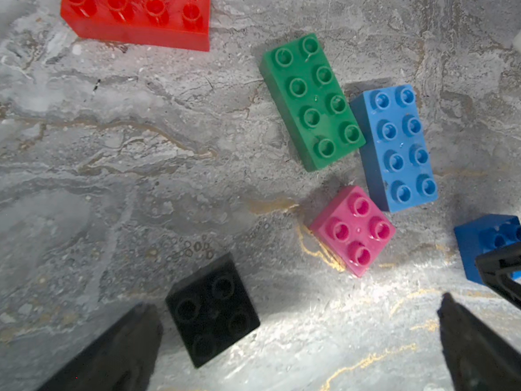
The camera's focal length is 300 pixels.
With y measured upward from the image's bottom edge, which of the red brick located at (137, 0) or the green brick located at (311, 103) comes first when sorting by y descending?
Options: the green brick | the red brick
the red brick
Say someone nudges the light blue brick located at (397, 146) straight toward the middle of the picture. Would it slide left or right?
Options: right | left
left
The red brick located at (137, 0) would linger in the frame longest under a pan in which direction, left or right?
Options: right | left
left
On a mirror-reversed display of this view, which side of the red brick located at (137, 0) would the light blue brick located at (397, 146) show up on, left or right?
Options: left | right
left
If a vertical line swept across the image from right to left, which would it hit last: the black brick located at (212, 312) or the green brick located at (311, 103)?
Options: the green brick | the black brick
the black brick
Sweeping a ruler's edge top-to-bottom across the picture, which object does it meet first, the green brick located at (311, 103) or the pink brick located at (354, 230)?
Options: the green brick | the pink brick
the green brick
